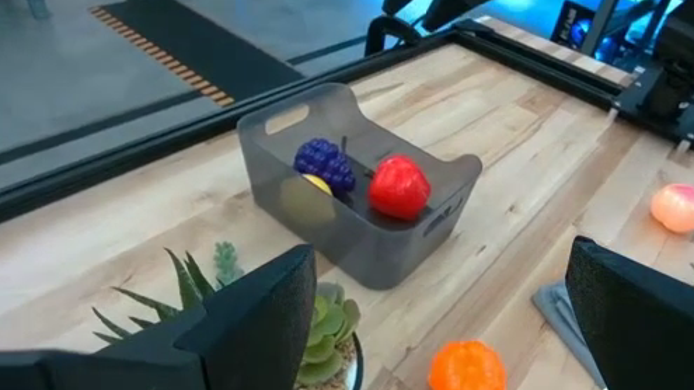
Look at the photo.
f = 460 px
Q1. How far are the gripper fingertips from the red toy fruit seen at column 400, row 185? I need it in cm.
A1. about 31.2 centimeters

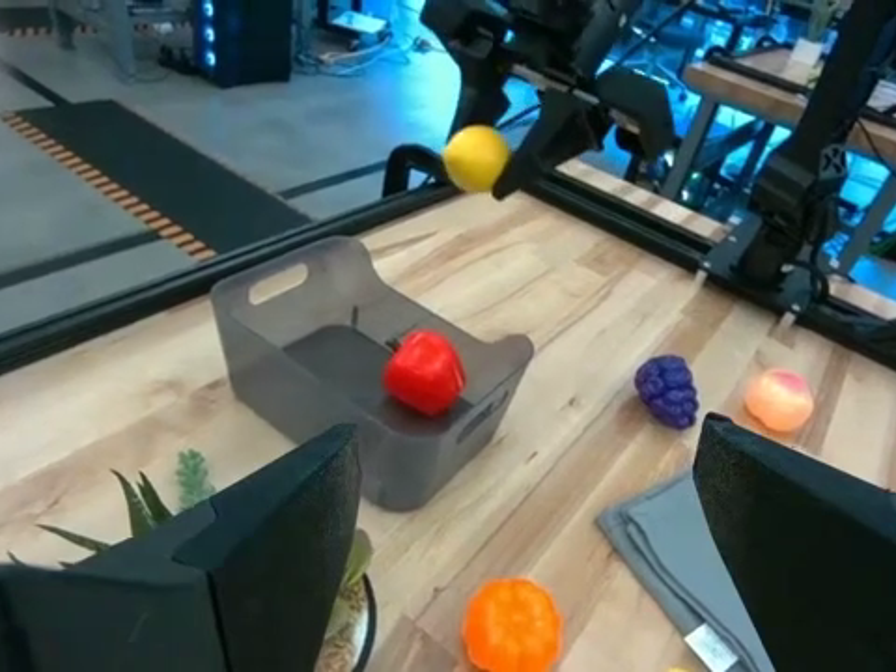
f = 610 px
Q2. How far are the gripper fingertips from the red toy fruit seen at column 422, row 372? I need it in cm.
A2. about 32.1 centimeters

